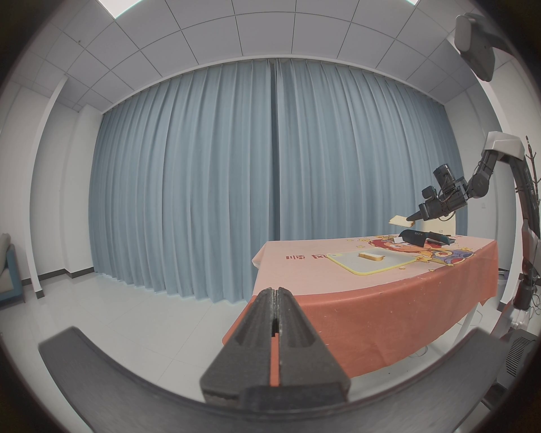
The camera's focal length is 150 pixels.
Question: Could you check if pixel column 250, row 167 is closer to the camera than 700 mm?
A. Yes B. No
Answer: B

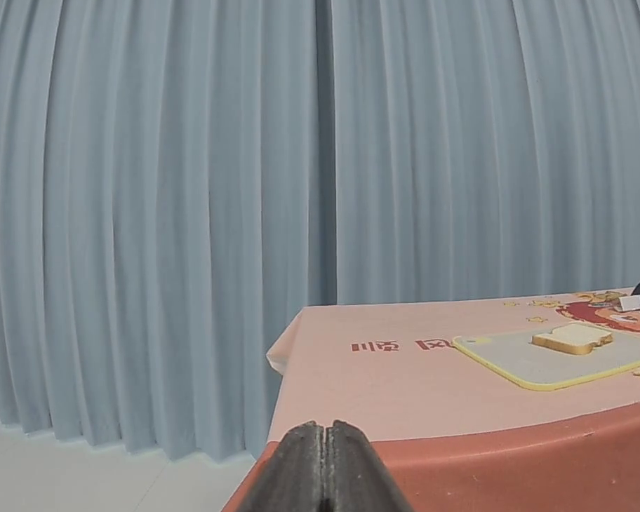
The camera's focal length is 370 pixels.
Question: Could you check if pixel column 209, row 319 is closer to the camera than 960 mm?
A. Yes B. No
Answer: B

